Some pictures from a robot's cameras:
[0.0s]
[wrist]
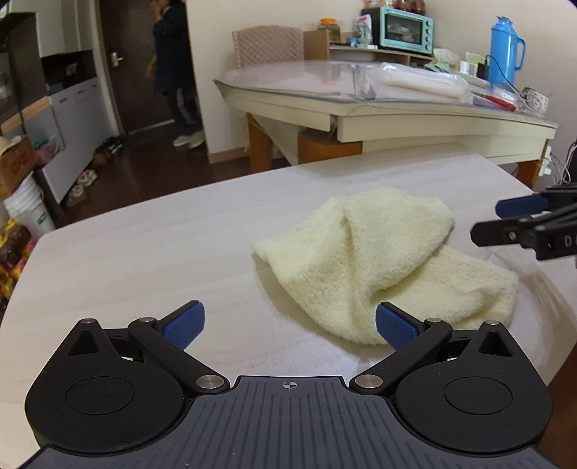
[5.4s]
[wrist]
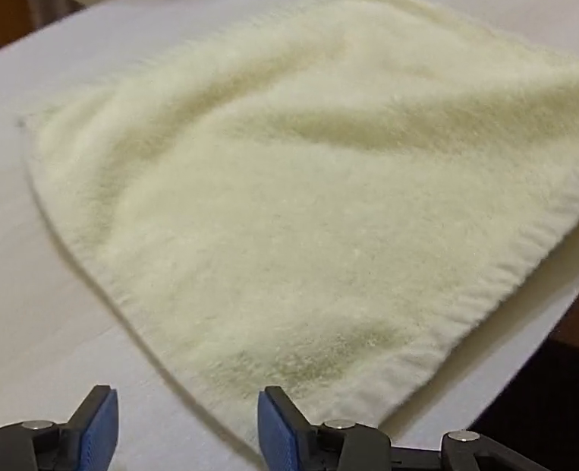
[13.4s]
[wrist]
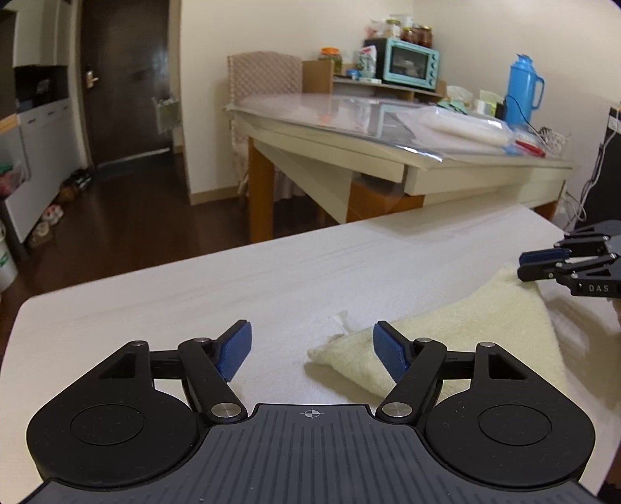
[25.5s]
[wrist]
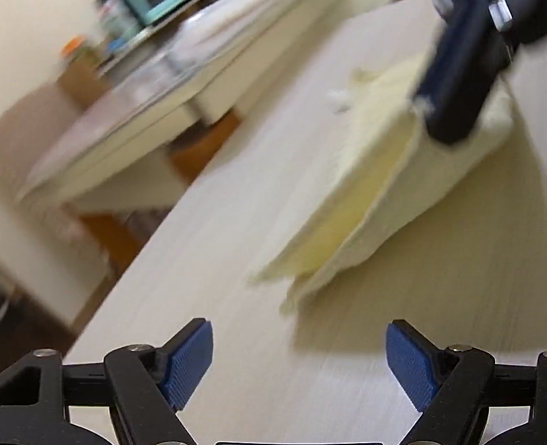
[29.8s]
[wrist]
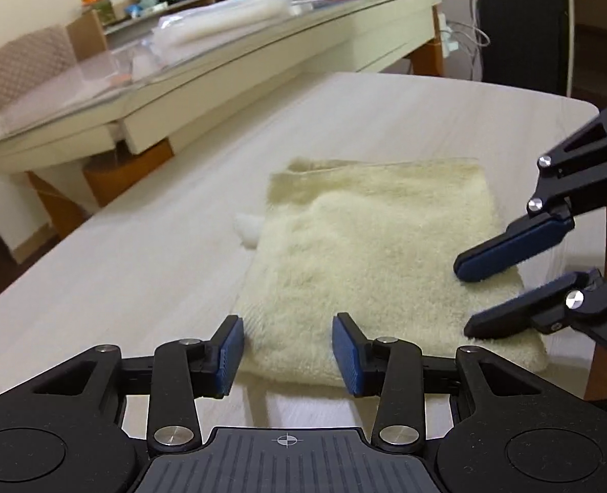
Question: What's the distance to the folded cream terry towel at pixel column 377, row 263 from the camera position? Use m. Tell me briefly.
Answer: Looks like 0.2 m.

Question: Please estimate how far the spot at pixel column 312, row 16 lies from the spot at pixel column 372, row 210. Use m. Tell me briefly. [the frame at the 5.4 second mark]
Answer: About 0.2 m apart.

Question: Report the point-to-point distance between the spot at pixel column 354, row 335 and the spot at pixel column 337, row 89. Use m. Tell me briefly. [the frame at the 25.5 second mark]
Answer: About 0.3 m apart.

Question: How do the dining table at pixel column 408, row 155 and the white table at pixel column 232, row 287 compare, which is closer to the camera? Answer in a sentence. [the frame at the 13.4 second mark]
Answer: The white table is the nearer one.

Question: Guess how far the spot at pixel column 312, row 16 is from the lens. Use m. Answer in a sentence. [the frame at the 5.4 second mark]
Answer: The spot at pixel column 312, row 16 sits about 0.4 m away.

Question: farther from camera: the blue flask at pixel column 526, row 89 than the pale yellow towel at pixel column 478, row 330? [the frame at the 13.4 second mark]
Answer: yes

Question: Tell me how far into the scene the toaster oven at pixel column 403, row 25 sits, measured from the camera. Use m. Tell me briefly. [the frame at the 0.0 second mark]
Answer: Roughly 1.2 m from the viewpoint.

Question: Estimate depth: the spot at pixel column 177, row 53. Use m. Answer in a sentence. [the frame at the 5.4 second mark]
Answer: The spot at pixel column 177, row 53 sits about 0.3 m away.

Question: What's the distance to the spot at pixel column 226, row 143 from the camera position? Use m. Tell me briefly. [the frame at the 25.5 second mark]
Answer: Around 0.5 m.

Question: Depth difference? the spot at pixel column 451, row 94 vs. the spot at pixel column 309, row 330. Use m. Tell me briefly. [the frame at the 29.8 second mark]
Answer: 0.2 m farther.

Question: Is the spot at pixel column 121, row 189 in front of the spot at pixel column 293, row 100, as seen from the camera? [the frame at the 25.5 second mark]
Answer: no

